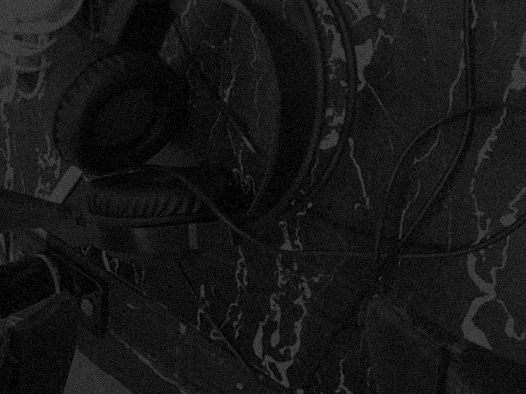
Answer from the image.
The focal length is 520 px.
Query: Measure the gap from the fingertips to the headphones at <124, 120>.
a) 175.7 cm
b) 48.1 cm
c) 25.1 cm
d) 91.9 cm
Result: c
